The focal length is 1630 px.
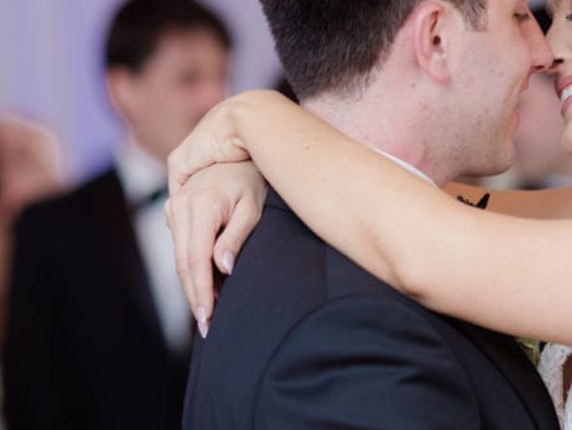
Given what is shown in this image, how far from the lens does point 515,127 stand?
2.12 metres

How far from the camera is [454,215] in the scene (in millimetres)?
1896

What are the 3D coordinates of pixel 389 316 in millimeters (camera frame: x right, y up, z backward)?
(114, -112, -1797)

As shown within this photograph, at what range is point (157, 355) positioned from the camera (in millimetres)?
4173

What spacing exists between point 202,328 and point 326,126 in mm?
292

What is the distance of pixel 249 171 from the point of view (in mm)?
2134

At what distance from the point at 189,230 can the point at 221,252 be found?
73 mm

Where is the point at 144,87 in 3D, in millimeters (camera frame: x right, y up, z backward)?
(-386, 350, -4512)

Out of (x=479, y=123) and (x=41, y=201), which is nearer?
(x=479, y=123)

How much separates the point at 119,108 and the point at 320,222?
108 inches

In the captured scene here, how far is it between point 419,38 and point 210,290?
405mm

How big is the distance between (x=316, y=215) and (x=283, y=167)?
0.30 feet

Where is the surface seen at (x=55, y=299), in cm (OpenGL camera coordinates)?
(-60, -22, -427)

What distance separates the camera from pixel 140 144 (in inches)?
178

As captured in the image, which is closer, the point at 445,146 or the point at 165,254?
the point at 445,146

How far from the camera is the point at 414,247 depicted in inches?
73.1

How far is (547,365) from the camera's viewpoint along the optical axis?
2.34 metres

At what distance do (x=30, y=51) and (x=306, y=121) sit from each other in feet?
20.6

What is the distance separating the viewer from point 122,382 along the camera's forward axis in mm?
4182

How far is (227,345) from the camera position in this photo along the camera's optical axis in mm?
1894

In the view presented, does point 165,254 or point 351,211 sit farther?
point 165,254
